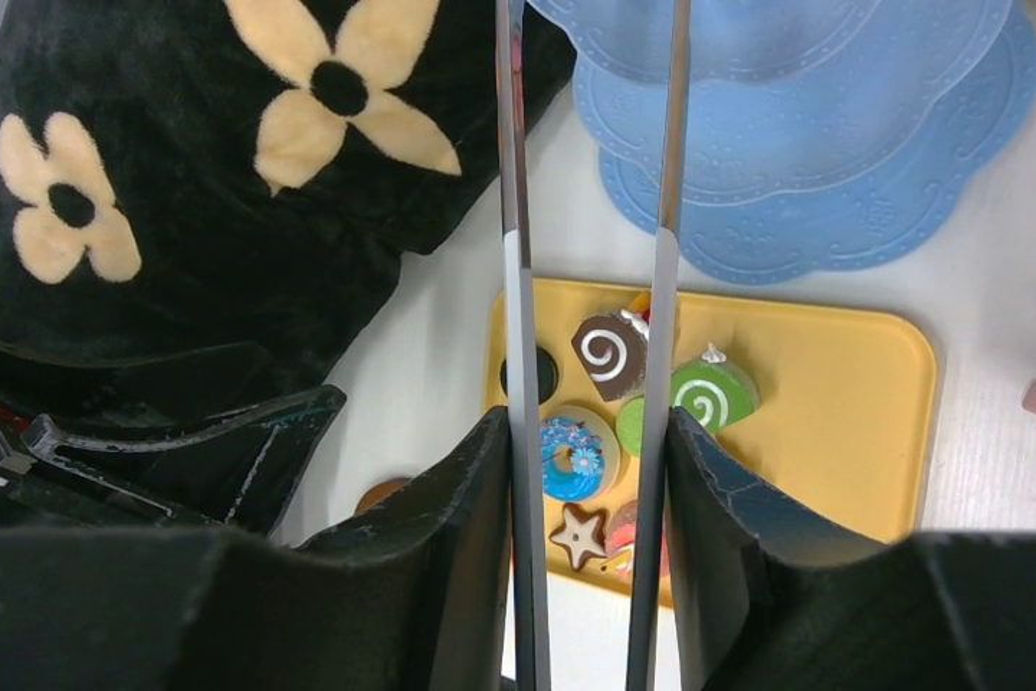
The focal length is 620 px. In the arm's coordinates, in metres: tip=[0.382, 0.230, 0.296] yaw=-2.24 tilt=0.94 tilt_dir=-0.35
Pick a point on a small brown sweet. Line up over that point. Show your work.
Small brown sweet: pixel (576, 536)
Where the gripper would land: (766, 367)
Gap right in the image ≈ -0.136 m
Gap up in the image ≈ -0.128 m
Image right, in the arm's axes = (cos(yaw), sin(yaw)) = (cos(-2.24), sin(-2.24)) = (-0.620, -0.784)
Image up, in the arm's axes = (-sin(yaw), cos(yaw)) = (0.784, -0.620)
Move = gap right * image right + gap up * image up = -0.136 * (-0.620, -0.784) + (-0.128) * (0.784, -0.620) = (-0.016, 0.186) m
New position = tip + move = (0.382, 0.230) + (-0.016, 0.186) = (0.366, 0.416) m
Distance to move = sqrt((-0.016)^2 + 0.186^2) = 0.187 m
Lined up to begin with (within 0.02 m)? 0.187 >= 0.02, so no
